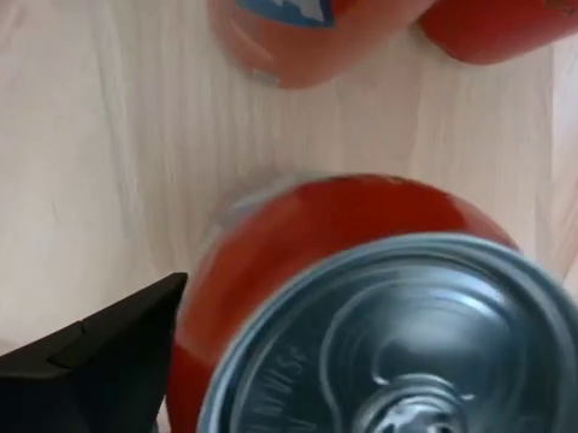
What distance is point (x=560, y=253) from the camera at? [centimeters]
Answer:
I'd estimate 24cm.
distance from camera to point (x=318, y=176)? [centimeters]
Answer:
Depth: 17cm.
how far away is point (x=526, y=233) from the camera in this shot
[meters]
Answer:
About 0.19m from the camera.
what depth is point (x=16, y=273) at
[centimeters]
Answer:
19cm or so.
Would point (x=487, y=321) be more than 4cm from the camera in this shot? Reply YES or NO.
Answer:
YES
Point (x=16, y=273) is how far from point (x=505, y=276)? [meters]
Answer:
The distance is about 0.21m.
